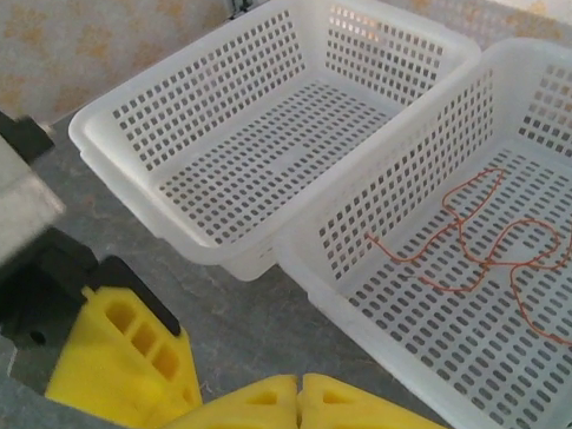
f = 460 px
From the viewpoint of this photo, pixel (178, 408) is 160mm away.
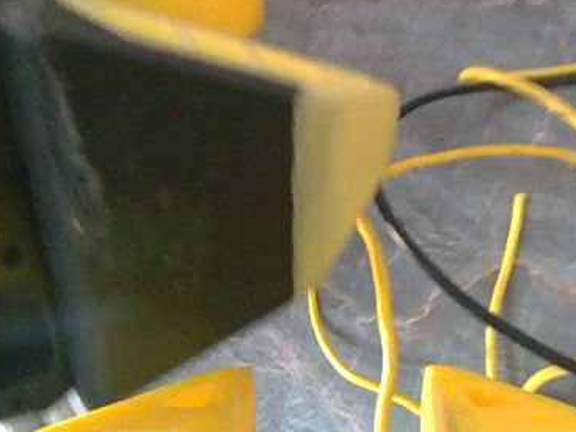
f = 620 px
From the viewpoint of this photo, pixel (444, 357) is 201mm away.
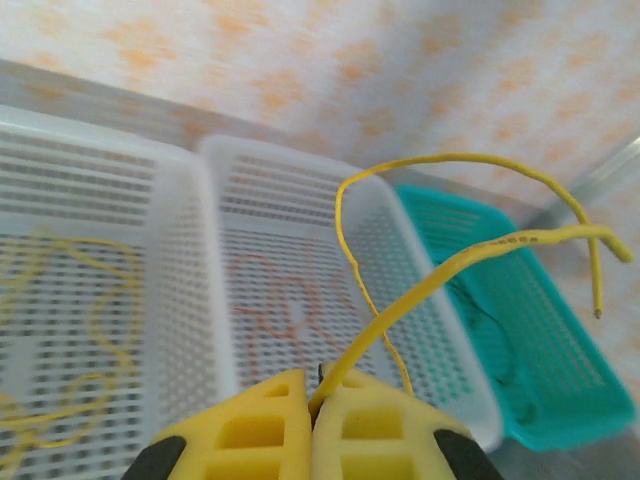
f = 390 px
From the viewpoint of this photo, pixel (311, 441) is 61mm away.
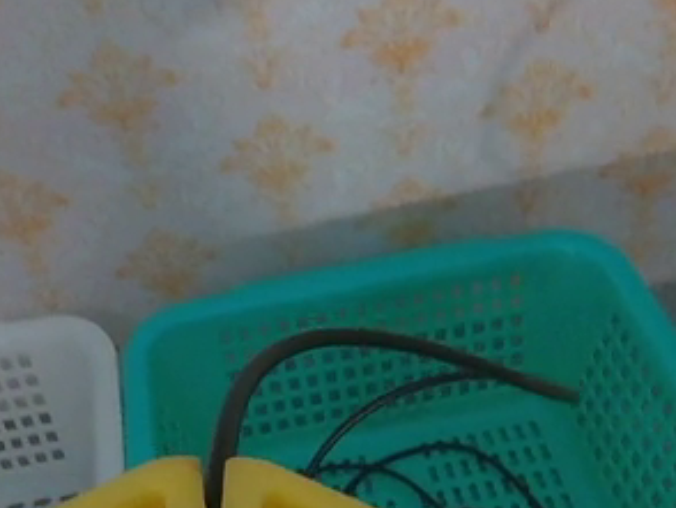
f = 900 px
From the viewpoint of this photo, pixel (256, 141) is 467mm away.
